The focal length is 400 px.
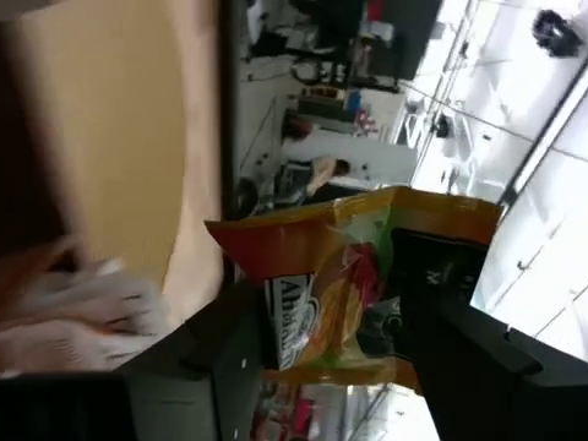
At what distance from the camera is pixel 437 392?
0.08 m

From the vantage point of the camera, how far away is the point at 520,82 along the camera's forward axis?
12.620 feet

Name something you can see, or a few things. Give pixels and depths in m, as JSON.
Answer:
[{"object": "yellow-red tea sachet", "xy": [338, 288], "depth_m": 0.099}]

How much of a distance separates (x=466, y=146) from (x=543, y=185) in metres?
1.13

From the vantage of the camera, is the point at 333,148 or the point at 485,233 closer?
the point at 485,233

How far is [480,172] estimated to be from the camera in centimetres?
436.2

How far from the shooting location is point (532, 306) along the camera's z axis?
3.40 metres

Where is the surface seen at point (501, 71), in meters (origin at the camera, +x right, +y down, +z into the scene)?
(2.138, -1.533, 4.023)

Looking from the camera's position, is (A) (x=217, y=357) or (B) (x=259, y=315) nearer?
(A) (x=217, y=357)

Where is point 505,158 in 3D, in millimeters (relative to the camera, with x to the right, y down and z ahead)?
(2148, -630, 3973)

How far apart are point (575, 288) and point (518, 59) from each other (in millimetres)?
2253

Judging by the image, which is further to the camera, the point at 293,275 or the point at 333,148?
the point at 333,148

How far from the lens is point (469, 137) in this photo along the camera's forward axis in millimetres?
4393

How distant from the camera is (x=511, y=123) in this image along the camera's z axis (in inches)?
155.51

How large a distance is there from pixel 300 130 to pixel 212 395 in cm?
391.9

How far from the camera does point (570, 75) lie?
3.24 metres

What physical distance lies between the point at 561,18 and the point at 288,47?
2331 millimetres

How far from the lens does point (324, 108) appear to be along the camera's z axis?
3784 mm
